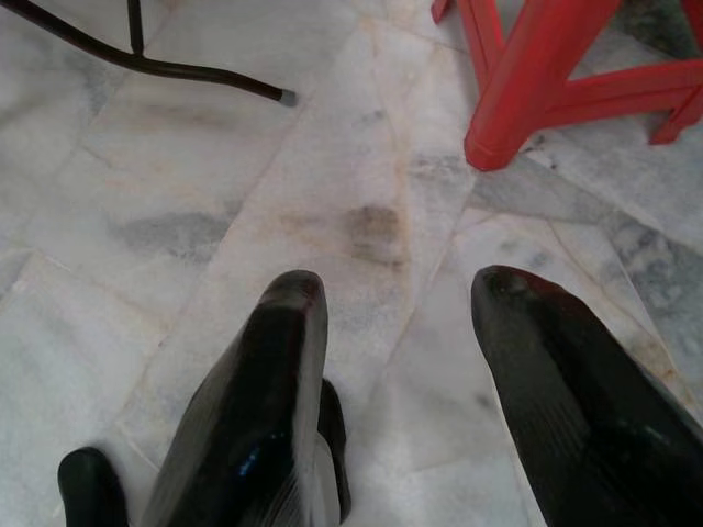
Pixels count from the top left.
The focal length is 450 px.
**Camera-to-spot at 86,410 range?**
around 65.5 cm

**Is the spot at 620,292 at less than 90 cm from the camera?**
yes

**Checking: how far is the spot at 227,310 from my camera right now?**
around 68.2 cm

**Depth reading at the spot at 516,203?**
around 70.7 cm

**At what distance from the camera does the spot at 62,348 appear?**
around 68.0 cm

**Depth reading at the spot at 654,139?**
around 72.0 cm

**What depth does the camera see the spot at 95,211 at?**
around 73.4 cm

